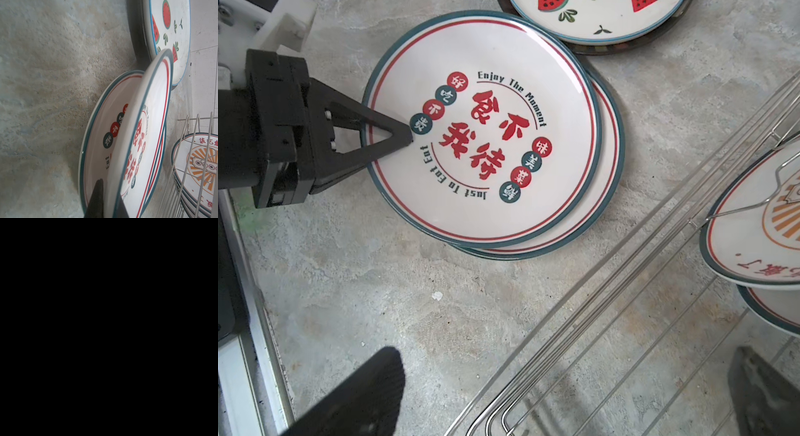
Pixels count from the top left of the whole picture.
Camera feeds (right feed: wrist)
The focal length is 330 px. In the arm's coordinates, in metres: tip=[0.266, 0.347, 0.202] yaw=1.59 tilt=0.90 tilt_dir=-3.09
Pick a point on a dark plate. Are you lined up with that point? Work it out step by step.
Dark plate: pixel (613, 47)
Where the gripper would land if lowered vertically: (563, 351)
Gap right in the picture ≈ 0.053 m
Gap up in the picture ≈ 0.252 m
Picture right, in the arm's axes = (cos(yaw), sin(yaw)) = (cos(1.59), sin(1.59)) = (-0.019, 1.000)
Picture up, in the arm's axes = (-sin(yaw), cos(yaw)) = (-1.000, -0.019)
Move = gap right * picture right + gap up * picture up = 0.053 * (-0.019, 1.000) + 0.252 * (-1.000, -0.019) = (-0.253, 0.048) m
New position = tip + move = (0.266, 0.347) + (-0.253, 0.048) = (0.013, 0.395) m
Length of the move = sqrt((-0.253)^2 + 0.048^2) = 0.258 m
Lined up (within 0.02 m)? 0.258 >= 0.02, so no
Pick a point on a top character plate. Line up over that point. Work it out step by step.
Top character plate: pixel (482, 129)
Where the gripper would land if lowered vertically: (563, 351)
Gap right in the picture ≈ -0.073 m
Gap up in the picture ≈ 0.171 m
Picture right, in the arm's axes = (cos(yaw), sin(yaw)) = (cos(1.59), sin(1.59)) = (-0.019, 1.000)
Picture up, in the arm's axes = (-sin(yaw), cos(yaw)) = (-1.000, -0.019)
Move = gap right * picture right + gap up * picture up = -0.073 * (-0.019, 1.000) + 0.171 * (-1.000, -0.019) = (-0.170, -0.076) m
New position = tip + move = (0.266, 0.347) + (-0.170, -0.076) = (0.096, 0.271) m
Length of the move = sqrt((-0.170)^2 + (-0.076)^2) = 0.186 m
Lined up to begin with (within 0.02 m)? 0.186 >= 0.02, so no
